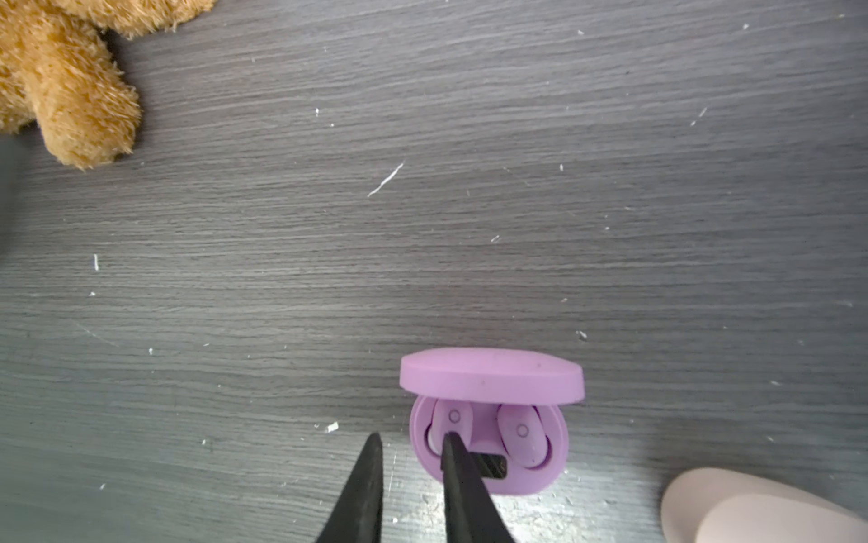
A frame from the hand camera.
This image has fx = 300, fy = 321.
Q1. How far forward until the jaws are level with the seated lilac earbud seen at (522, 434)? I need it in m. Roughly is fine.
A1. 0.01

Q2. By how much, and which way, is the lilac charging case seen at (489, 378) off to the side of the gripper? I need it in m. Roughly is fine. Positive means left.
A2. -0.02

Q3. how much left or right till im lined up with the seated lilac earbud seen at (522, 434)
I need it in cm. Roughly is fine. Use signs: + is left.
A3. -4

